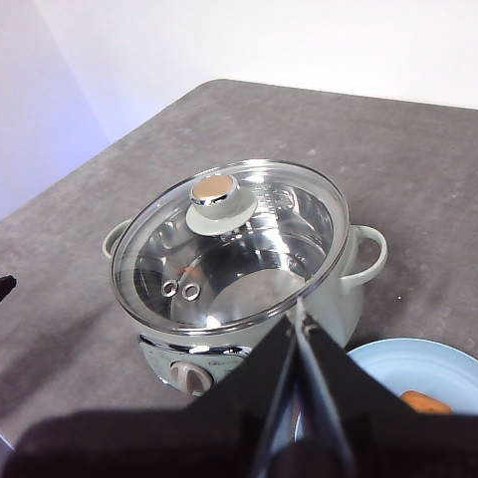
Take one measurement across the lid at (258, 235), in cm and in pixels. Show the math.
True size ≈ 23.0 cm
Edges: (116, 293), (344, 201)
Apparent size = √((344 − 116)² + (293 − 201)²) = 246 px
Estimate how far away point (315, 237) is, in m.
0.511
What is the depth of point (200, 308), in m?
0.519
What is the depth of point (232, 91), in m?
1.016
